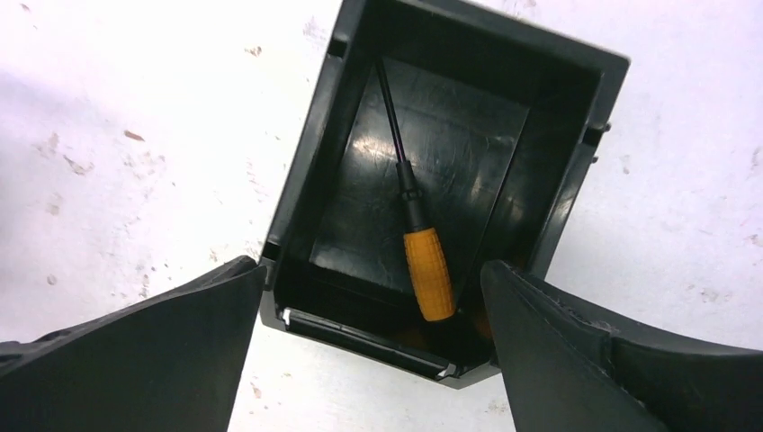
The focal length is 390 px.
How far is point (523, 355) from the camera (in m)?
0.107
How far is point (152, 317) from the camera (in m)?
0.085
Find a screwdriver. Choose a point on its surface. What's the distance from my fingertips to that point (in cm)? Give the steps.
Where the fingertips would meet: pixel (370, 263), depth ≈ 14.9 cm
Screwdriver: pixel (430, 279), depth ≈ 22.2 cm
Forward = object depth - fingertip depth = 22.2 - 14.9 = 7.3 cm
Right of the fingertips ≈ 3.3 cm
Down from the fingertips ≈ 1.8 cm
Distance = sqrt(forward^2 + right^2 + down^2) = sqrt(7.3^2 + 3.3^2 + 1.8^2) = 8.2 cm
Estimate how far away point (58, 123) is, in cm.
24.0
